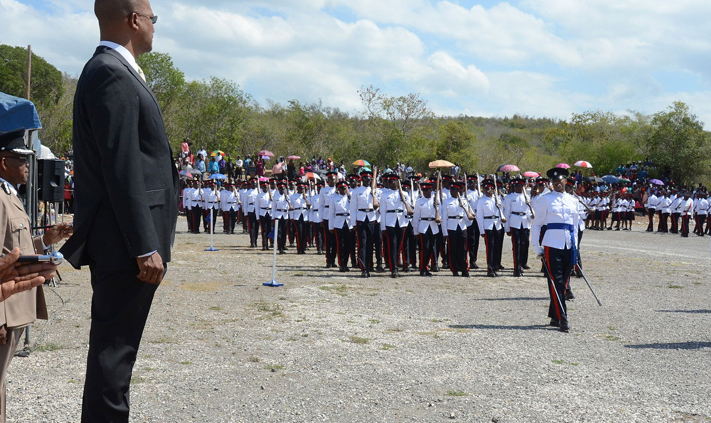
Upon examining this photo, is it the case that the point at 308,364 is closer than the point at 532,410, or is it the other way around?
the point at 532,410

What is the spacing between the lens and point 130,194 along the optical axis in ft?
8.70

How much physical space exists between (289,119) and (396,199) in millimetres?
44221

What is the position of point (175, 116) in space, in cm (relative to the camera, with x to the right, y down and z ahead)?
(-1196, -632, 4740)

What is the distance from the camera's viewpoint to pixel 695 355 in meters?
7.67

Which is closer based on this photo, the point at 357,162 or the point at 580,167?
the point at 357,162

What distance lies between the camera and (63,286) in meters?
11.4

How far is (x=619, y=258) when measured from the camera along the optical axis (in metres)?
18.9

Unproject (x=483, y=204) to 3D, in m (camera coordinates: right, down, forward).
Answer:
(2.64, -0.14, 15.04)

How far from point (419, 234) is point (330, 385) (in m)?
9.02

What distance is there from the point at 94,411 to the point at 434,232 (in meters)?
12.3

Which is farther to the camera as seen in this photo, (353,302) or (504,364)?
(353,302)

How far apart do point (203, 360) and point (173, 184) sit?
14.0 ft

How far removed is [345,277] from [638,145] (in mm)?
42547

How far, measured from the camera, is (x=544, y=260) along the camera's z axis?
931 cm

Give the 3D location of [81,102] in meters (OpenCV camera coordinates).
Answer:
(-1.08, -0.43, 2.79)

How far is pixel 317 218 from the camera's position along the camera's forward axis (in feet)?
60.1

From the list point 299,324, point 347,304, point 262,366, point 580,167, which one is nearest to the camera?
point 262,366

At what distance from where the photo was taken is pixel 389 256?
48.4ft

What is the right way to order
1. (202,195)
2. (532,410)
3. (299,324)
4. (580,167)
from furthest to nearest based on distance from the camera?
(580,167) → (202,195) → (299,324) → (532,410)

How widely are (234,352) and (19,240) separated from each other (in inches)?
134

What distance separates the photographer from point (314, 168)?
37.7 m

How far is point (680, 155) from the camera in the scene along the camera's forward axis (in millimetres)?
46273
